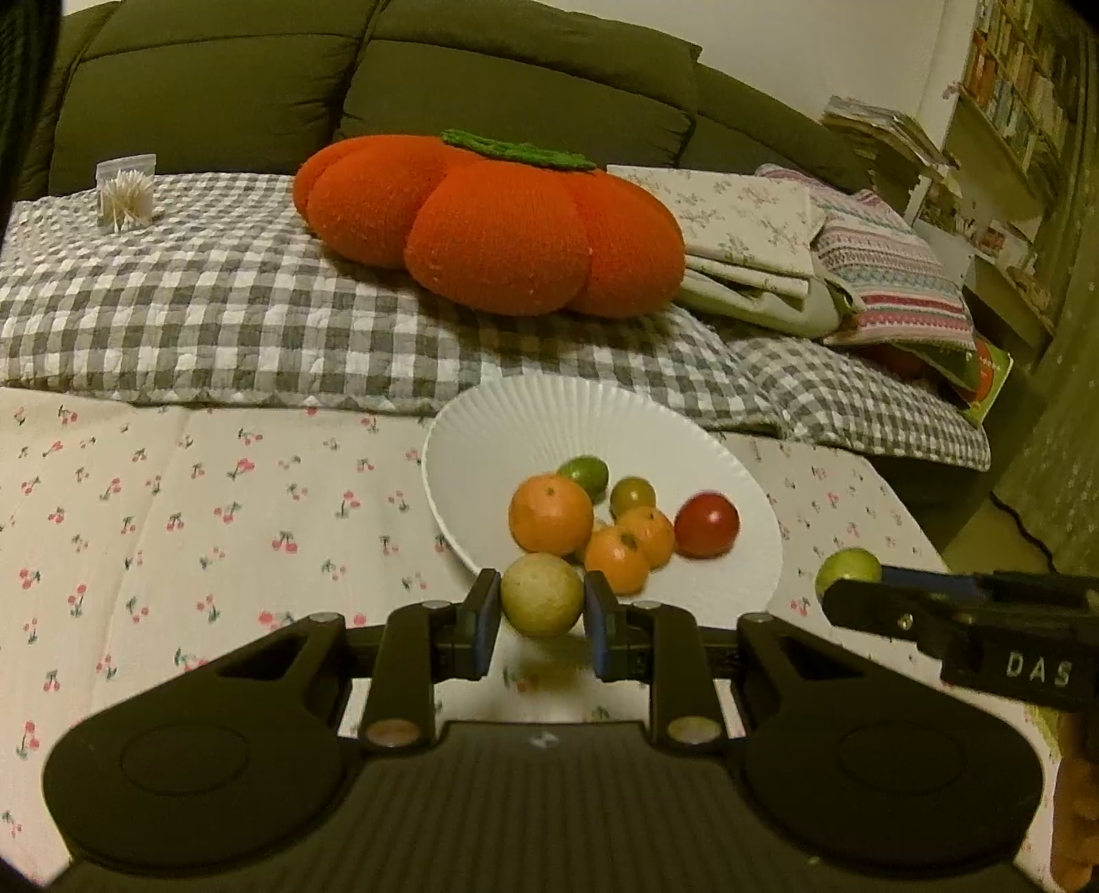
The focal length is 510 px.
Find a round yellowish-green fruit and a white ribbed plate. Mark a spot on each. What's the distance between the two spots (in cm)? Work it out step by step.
Round yellowish-green fruit: at (542, 595), depth ≈ 14.3 cm
White ribbed plate: at (521, 419), depth ≈ 32.2 cm
Difference across the image ≈ 6.6 cm
Depth difference = 32.2 − 14.3 = 17.9 cm
Total distance = √(difference across the image² + depth difference²) = √(6.6² + 17.9²) = 19.1 cm
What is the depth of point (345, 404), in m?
0.309
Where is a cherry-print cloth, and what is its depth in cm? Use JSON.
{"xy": [207, 521], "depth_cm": 22.6}
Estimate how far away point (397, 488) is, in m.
0.279
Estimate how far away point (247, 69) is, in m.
0.514
